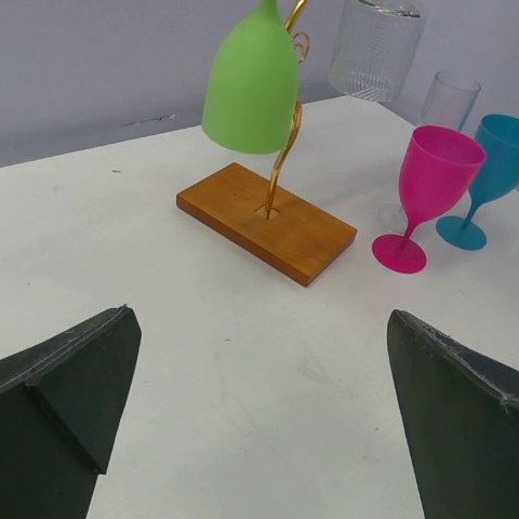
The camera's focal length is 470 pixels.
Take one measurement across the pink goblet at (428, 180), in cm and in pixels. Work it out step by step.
Actual size ≈ 18.2 cm
Opposite edges: (382, 263), (457, 131)
Size in the image = √((457 - 382)² + (263 - 131)²) = 152 px
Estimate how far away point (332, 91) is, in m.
1.00
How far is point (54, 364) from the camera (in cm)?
9.6
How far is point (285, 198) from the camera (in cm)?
64.0
